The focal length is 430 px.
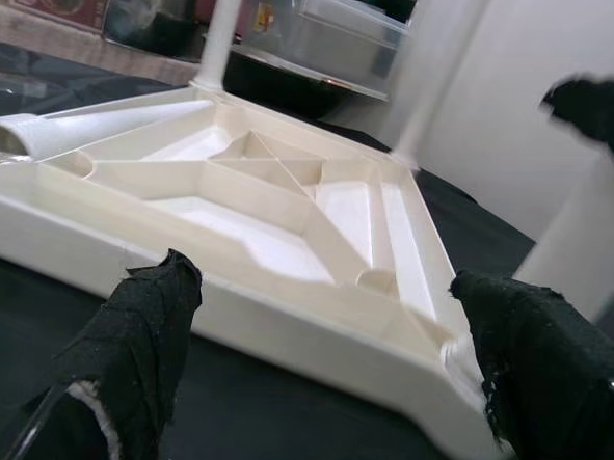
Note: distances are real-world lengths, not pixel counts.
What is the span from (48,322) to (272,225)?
16.0cm

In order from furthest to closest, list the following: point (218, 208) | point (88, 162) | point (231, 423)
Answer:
point (218, 208)
point (88, 162)
point (231, 423)

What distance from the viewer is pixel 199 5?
2.872ft

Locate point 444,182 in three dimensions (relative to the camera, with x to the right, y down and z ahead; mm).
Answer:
(226, -79, 693)

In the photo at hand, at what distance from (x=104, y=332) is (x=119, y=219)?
0.14 meters

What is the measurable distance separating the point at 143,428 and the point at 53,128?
0.21 meters

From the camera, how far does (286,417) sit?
16.2cm

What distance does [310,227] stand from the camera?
296 mm

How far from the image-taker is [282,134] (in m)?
0.48

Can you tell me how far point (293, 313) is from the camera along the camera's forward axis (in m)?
0.17

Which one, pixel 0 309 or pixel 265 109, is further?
pixel 265 109

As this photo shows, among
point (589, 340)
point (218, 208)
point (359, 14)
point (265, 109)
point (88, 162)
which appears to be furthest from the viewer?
point (359, 14)

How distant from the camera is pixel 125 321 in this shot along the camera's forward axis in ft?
0.22

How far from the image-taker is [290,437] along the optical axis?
0.509 feet

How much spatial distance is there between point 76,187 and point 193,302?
0.413 feet

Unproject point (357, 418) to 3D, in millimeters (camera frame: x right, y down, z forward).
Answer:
(21, 79, 175)

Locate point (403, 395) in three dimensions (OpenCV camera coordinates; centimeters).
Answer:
(4.1, 7.1, 18.0)

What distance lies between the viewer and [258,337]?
17.2cm

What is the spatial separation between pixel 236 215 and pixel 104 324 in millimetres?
223

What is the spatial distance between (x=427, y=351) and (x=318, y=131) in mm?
353

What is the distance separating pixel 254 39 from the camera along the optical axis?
0.76m

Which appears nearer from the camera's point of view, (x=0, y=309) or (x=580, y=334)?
(x=580, y=334)
